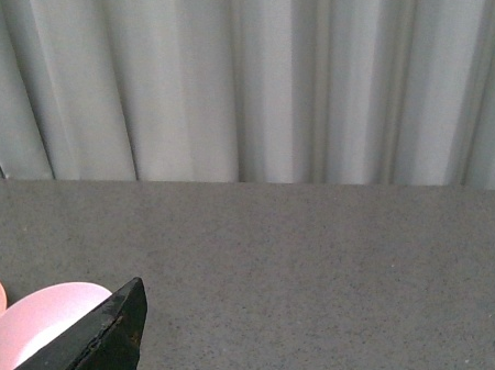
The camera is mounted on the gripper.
Depth to the bowl at pixel <46, 312>, please. In inches, please. Roughly is fine. Number only.
18
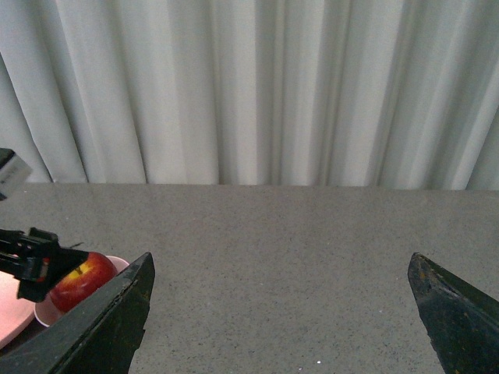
Depth to the bowl at pixel <47, 315>, please. In inches, please. Roughly is fine. Number only.
15
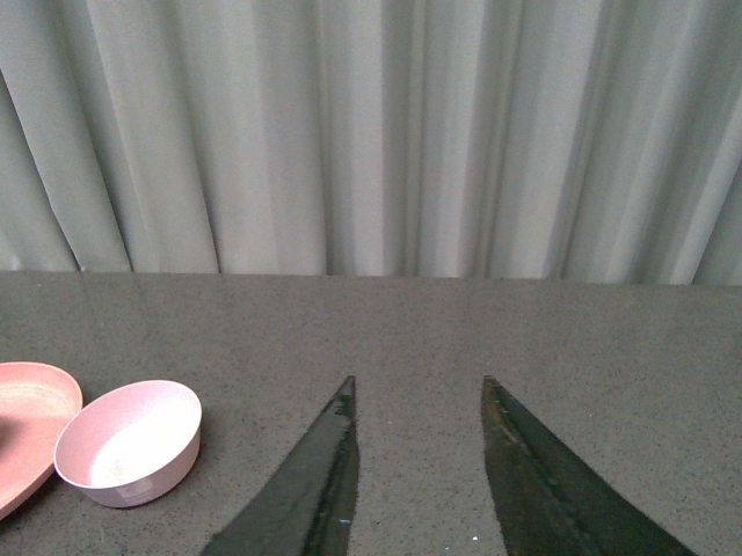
Depth to the bowl at pixel <128, 448>, please. In inches, please. Roughly is fine. Number only.
17
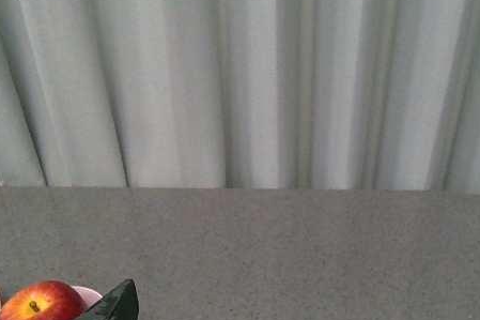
Depth to the apple, please. In inches, please. Roughly is fine. Number only.
15
